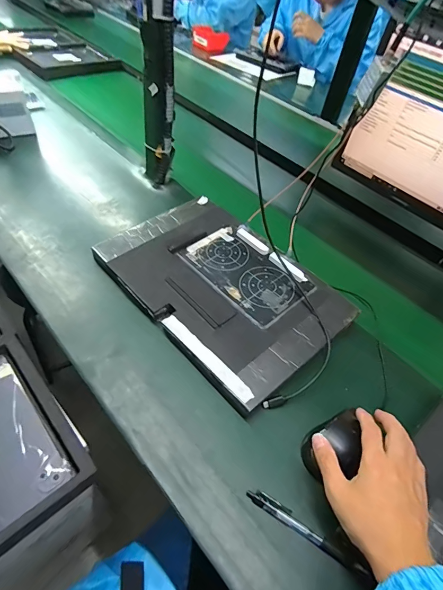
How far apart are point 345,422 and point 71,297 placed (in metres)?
0.445

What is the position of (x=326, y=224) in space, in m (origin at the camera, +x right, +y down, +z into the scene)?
(0.283, -0.190, 0.957)

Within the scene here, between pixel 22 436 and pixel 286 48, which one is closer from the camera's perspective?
pixel 22 436

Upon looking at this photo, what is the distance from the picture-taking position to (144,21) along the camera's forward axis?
0.568 m

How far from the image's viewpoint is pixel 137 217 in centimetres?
71.5

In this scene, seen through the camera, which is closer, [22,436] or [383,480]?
[383,480]

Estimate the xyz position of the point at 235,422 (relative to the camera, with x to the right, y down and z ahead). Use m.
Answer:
(0.018, 0.167, 0.461)

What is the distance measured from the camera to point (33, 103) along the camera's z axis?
944mm

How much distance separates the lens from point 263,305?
55.4cm

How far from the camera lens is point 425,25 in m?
0.372

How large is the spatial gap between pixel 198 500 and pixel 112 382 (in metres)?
0.188

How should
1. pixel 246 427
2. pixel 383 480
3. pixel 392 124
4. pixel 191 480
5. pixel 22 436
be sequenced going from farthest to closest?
pixel 392 124 → pixel 22 436 → pixel 246 427 → pixel 191 480 → pixel 383 480

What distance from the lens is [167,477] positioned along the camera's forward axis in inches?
16.06

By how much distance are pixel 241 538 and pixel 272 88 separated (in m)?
1.465

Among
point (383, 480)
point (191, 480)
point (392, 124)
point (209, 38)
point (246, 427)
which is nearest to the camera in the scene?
point (383, 480)

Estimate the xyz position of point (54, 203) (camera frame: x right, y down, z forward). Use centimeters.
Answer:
(-34.2, -18.8, 72.6)

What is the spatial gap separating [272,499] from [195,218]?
1.571 ft

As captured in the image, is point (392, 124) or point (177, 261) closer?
point (177, 261)

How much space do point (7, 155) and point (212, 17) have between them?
51.06 inches

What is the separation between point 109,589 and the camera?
482 millimetres

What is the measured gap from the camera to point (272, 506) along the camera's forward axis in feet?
1.309

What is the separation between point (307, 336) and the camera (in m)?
0.529
